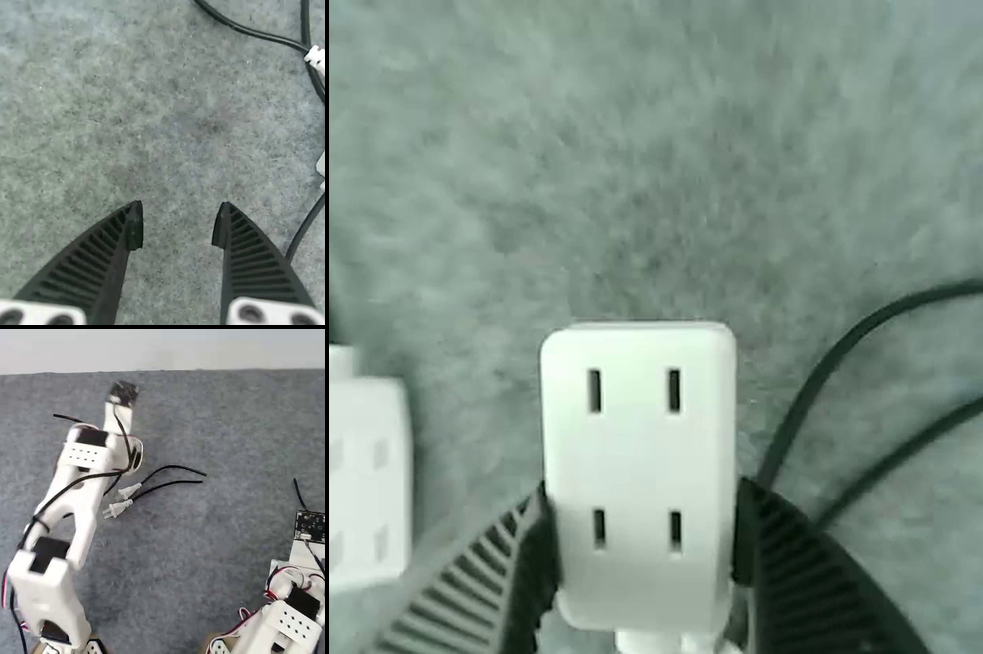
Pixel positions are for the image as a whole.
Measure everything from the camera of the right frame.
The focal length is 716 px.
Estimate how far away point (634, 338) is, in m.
0.11
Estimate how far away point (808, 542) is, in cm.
10.9
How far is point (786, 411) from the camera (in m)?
0.18
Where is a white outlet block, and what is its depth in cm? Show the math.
Position in the image: (637, 452)
Edge pixels: (637, 323), (641, 633)
Apparent size = sqrt((641 - 637)^2 + (633 - 323)^2) = 310 px
True size: about 5.2 cm
Distance from the camera = focal length * true size / apparent size = 716 * 5.2 / 310 = 12.0 cm
